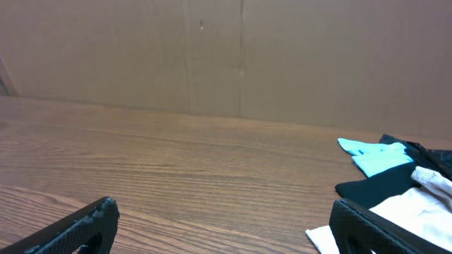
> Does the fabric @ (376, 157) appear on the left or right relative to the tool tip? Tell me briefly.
From what I can see, right.
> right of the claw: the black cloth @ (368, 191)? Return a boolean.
true
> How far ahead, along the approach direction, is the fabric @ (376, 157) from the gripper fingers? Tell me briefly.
29.6 centimeters along the approach axis.
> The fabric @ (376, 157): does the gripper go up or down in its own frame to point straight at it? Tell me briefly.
Move the gripper down.
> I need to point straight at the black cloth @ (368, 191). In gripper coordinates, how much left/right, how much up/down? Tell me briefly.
The gripper should go 22.6 centimeters right and 17.1 centimeters down.
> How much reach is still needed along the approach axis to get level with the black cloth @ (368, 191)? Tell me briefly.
Approx. 21.2 centimeters.
